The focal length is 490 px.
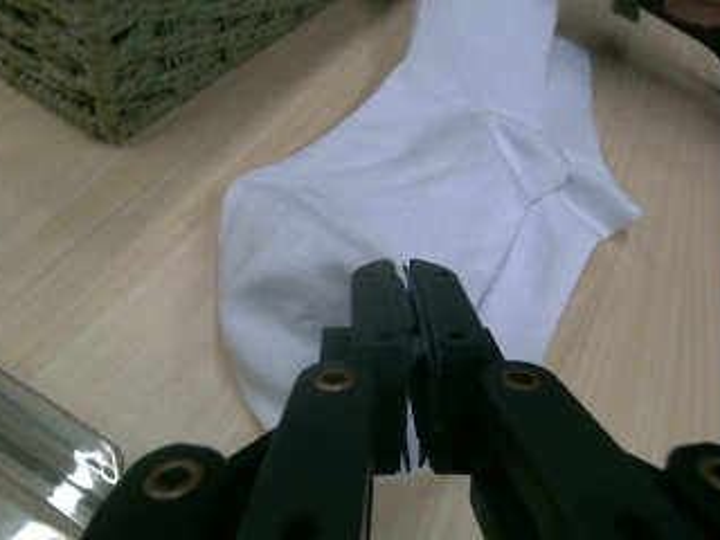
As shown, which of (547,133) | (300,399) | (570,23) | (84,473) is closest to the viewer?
(300,399)

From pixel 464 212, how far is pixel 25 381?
143mm

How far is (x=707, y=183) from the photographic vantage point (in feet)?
0.869

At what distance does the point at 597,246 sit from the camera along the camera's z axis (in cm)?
20.6

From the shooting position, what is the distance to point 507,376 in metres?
0.072

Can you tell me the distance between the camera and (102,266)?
0.443 ft

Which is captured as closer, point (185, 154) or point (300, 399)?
point (300, 399)

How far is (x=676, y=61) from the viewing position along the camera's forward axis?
1.130ft

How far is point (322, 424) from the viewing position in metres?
0.062

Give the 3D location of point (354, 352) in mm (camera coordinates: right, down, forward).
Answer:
(-1, 13, 77)

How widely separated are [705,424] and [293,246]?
158mm

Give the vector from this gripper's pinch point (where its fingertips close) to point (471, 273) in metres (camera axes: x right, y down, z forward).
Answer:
(0.030, -0.006, 0.055)

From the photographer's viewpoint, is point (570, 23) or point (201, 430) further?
point (570, 23)

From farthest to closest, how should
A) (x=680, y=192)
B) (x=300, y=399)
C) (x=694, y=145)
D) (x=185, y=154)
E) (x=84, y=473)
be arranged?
1. (x=694, y=145)
2. (x=680, y=192)
3. (x=185, y=154)
4. (x=84, y=473)
5. (x=300, y=399)

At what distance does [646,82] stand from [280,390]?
0.320 m

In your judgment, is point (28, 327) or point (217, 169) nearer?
point (28, 327)

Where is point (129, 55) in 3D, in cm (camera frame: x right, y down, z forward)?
(-6.7, -6.2, 14.0)

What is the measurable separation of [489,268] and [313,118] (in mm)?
91

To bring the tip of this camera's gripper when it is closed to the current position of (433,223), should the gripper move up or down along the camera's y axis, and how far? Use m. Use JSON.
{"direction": "up", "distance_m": 0.024}

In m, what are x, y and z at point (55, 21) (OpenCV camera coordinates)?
(-0.083, -0.068, 0.131)

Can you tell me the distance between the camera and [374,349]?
7.7 centimetres

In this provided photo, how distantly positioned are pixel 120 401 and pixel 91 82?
9.1cm

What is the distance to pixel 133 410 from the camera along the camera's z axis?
0.118 m

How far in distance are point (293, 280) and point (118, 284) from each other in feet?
0.168

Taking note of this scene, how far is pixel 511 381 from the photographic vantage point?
0.072 metres

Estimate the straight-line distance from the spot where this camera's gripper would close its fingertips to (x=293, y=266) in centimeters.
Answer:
2.8

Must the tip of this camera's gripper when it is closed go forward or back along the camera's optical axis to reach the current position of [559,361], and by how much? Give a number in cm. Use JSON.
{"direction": "forward", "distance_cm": 5.3}
